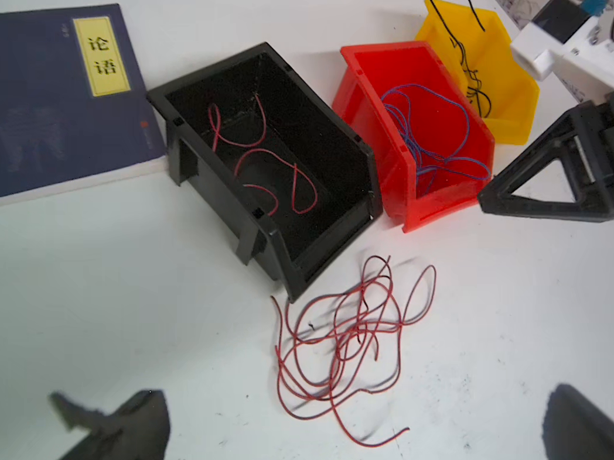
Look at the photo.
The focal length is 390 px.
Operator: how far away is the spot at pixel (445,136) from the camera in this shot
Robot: 42.4 cm.
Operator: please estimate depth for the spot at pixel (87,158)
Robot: 34.5 cm.
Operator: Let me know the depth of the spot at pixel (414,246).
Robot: 39.8 cm.
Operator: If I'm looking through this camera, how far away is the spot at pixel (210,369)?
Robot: 31.2 cm.
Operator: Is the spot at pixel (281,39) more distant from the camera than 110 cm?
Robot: No.
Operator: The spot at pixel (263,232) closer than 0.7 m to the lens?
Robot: Yes.
